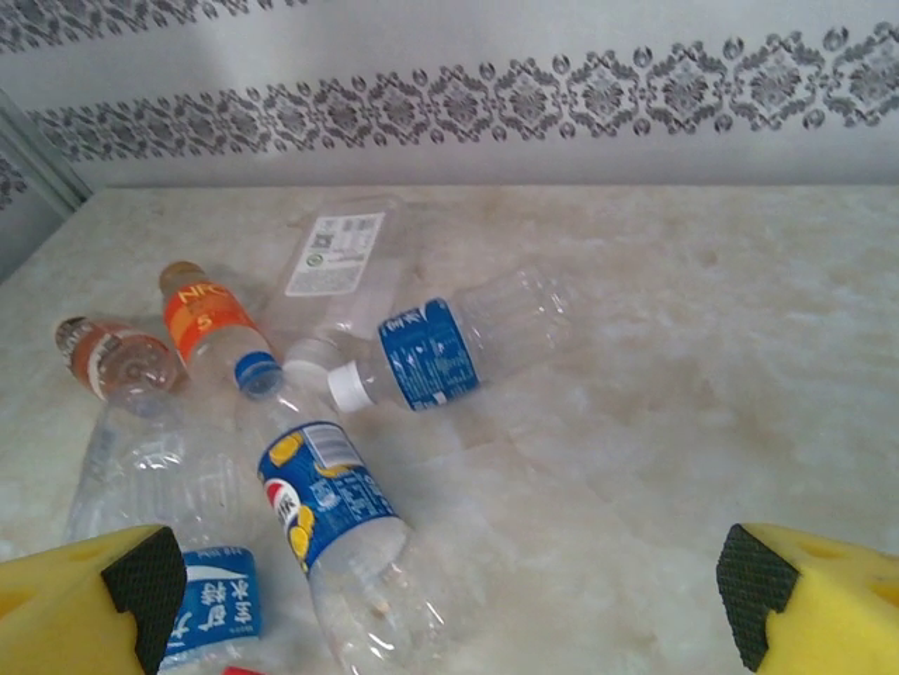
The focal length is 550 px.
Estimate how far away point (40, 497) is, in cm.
41.3
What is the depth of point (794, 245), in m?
0.38
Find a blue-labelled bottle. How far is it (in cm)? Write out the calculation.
Position in the image: (375, 584)
Edges: (285, 535), (382, 494)
Size in pixels = sqrt((382 - 285)^2 + (535 - 494)^2) = 105 px
Physical size: about 5.4 cm
Depth = focal length * physical size / size in pixels = 550 * 5.4 / 105 = 28.3 cm
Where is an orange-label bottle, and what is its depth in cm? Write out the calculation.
Position in the image: (204, 308)
Edges: (169, 332), (236, 298)
Size in pixels = sqrt((236 - 169)^2 + (332 - 298)^2) = 75 px
Physical size: about 5.3 cm
Depth = focal length * physical size / size in pixels = 550 * 5.3 / 75 = 38.9 cm
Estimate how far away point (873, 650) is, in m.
0.06
